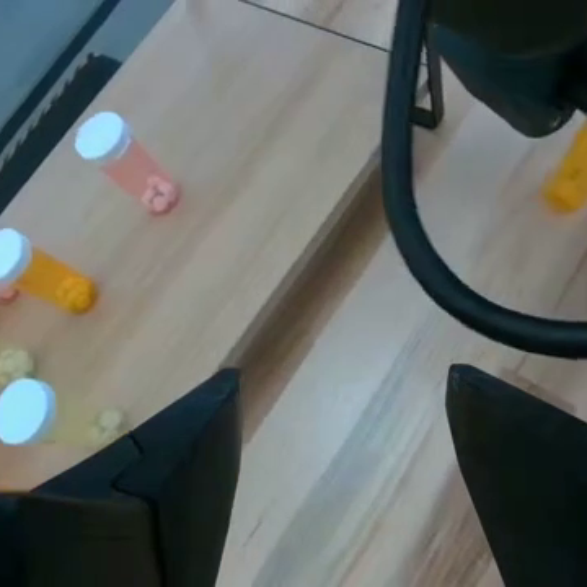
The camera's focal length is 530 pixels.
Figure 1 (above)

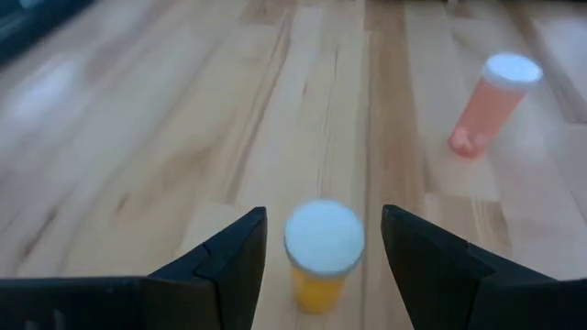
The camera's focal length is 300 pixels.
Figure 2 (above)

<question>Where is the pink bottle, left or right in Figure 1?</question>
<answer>left</answer>
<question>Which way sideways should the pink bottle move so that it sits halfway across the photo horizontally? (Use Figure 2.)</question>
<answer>left</answer>
